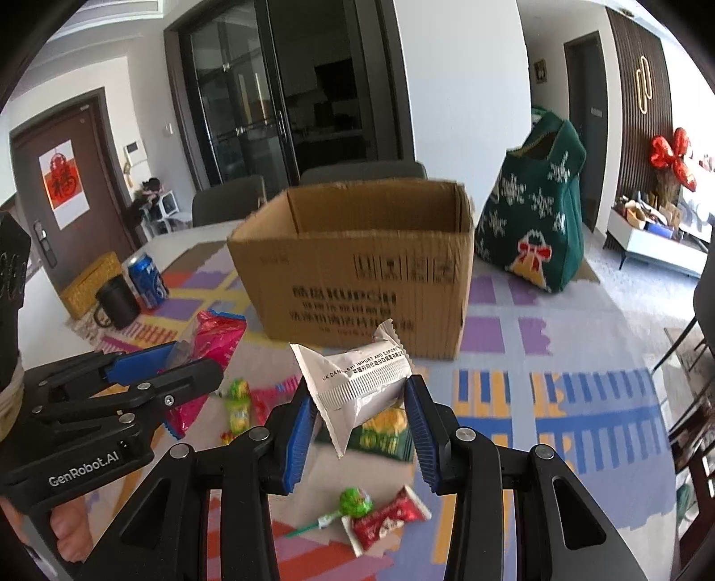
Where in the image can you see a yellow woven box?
(90, 282)

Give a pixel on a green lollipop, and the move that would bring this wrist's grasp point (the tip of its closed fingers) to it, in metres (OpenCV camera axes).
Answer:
[353, 503], offset (-0.007, 0.108, 0.037)

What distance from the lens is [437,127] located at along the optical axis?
1.077 meters

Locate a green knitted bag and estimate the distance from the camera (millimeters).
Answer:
(541, 210), 286 millimeters

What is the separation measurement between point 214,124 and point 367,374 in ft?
6.907

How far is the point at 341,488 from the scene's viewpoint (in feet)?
0.638

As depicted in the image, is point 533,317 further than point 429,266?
Yes

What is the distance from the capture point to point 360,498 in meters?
0.168

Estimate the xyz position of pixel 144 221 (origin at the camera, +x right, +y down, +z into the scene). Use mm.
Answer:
(-1785, -709, 1656)

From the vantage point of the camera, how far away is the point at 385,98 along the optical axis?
1172 mm

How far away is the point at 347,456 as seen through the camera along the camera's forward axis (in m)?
0.217

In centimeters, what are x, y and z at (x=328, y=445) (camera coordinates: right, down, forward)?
(-3.0, 12.6, 22.8)

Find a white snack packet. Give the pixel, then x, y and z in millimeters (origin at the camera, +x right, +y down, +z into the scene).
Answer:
(358, 385), at (-1, 29, 103)

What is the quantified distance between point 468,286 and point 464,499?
0.623 feet

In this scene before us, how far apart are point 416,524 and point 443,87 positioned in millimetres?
1454

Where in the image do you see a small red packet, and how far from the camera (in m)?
(384, 521), 0.155 m

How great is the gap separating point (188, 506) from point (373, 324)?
0.763 feet

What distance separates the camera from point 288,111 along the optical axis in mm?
1283

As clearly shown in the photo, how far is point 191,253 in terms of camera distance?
65.9cm

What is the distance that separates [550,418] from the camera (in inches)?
8.06

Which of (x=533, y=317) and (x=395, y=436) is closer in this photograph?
(x=395, y=436)

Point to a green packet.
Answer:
(384, 434)
